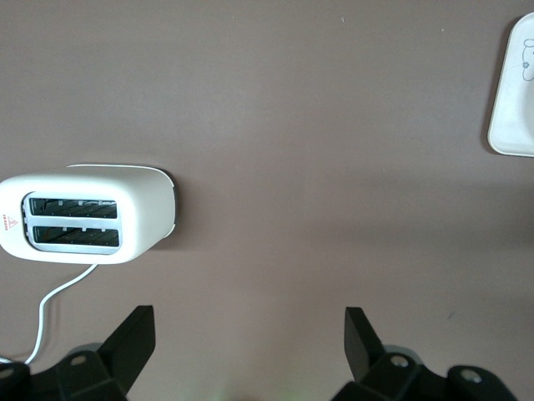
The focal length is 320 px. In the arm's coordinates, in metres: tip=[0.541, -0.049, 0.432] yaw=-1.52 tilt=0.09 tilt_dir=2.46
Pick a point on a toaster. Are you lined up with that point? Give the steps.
Toaster: at (84, 219)
Going straight down, the gripper lands at: (278, 201)
Error right in the picture ≈ -0.277 m
Error up in the picture ≈ -0.001 m
Picture right, in the arm's axes = (cos(yaw), sin(yaw)) = (cos(-1.52), sin(-1.52)) = (0.051, -0.999)
Picture up, in the arm's axes = (-sin(yaw), cos(yaw)) = (0.999, 0.051)
Move = error right × picture right + error up × picture up = -0.277 × (0.051, -0.999) + (-0.001) × (0.999, 0.051) = (-0.015, 0.277) m
Target = tip + move = (0.541, -0.049) + (-0.015, 0.277) = (0.526, 0.228) m
Distance to move = √((-0.015)² + 0.277²) = 0.277 m
Lined up (within 0.02 m)? 0.277 ≥ 0.02, so no
